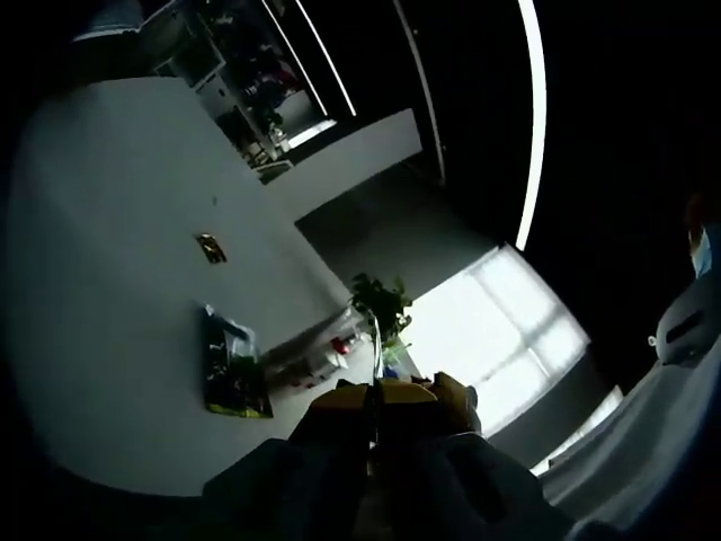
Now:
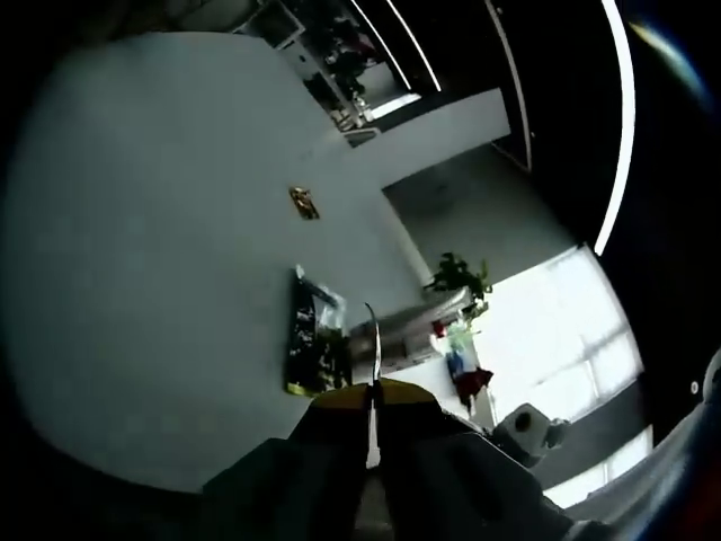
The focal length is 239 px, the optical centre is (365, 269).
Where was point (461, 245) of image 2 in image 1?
[379, 266]
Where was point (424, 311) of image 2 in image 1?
[320, 331]
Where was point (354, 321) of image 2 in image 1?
[263, 349]
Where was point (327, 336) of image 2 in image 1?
[240, 363]
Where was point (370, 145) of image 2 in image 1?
[282, 180]
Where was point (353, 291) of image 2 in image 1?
[262, 322]
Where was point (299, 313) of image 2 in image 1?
[211, 346]
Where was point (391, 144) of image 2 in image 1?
[304, 175]
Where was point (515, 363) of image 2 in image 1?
[455, 367]
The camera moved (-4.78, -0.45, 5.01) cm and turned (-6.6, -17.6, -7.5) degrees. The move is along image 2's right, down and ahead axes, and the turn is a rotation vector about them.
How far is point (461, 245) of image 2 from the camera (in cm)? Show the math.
Same point in image 1: (379, 266)
Lens distortion: small
With the camera's turn undone = (379, 266) rotated by (6.6, 17.6, 7.5) degrees = (459, 244)
Disparity in x = 459 - 461 = -2 px, too small to triangulate
Depth ≈ 283.1 cm
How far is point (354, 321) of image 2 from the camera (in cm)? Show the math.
Same point in image 1: (263, 349)
Lens distortion: too large to triangulate
Depth ≈ 38.1 cm
